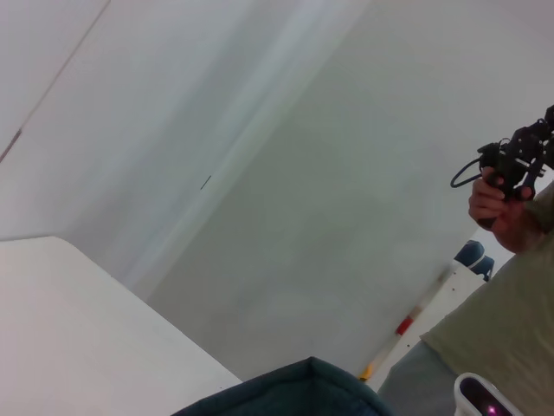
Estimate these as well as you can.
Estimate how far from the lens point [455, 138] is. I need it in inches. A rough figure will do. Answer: 61
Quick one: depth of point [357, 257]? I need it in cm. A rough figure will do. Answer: 160
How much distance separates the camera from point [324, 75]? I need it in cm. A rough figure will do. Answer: 153
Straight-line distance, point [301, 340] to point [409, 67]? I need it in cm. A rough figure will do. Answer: 87
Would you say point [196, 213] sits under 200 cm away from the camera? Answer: Yes
